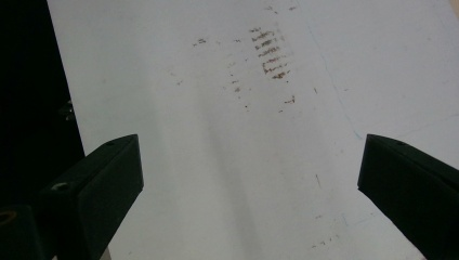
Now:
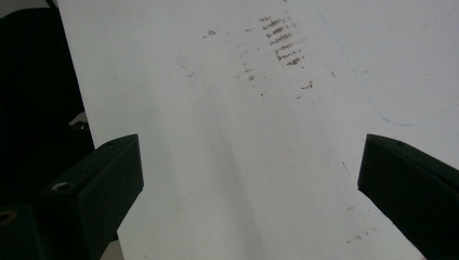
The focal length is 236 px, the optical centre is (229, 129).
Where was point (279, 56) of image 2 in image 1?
[266, 69]
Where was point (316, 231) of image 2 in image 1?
[286, 236]
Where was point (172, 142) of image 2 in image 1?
[159, 148]
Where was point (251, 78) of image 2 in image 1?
[237, 90]
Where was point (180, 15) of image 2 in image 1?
[171, 20]
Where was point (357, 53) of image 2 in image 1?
[340, 71]
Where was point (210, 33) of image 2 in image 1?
[200, 41]
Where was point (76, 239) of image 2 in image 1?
on the gripper
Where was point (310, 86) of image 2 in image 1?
[292, 100]
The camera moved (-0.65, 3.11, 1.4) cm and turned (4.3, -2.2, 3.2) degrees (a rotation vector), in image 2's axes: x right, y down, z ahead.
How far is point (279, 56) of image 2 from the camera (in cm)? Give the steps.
Same point in image 1: (266, 69)
Lens distortion: small
With the camera's turn undone = (266, 69) rotated by (-4.3, 2.2, -3.2) degrees = (272, 85)
Shift in y = 85 - 56 = 29 px
Pixels from centre = 85 - 129 = -44 px
Depth = (focal length · move down - pixels from centre · move ahead) / shift = (236 · 3.11 - (-44) · 1.4) / 29 = (733.96 - (-61.6)) / 29 = 795.56 / 29 = 27.4 cm
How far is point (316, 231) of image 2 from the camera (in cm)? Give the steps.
Same point in image 1: (286, 236)
Lens distortion: small
With the camera's turn undone = (286, 236) rotated by (-4.3, 2.2, -3.2) degrees = (305, 256)
Shift in y = 256 - 231 = 25 px
Pixels from centre = 256 - 129 = 127 px
Depth = (focal length · move down - pixels from centre · move ahead) / shift = (236 · 3.11 - 127 · 1.4) / 25 = (733.96 - 177.8) / 25 = 556.16 / 25 = 22.2 cm
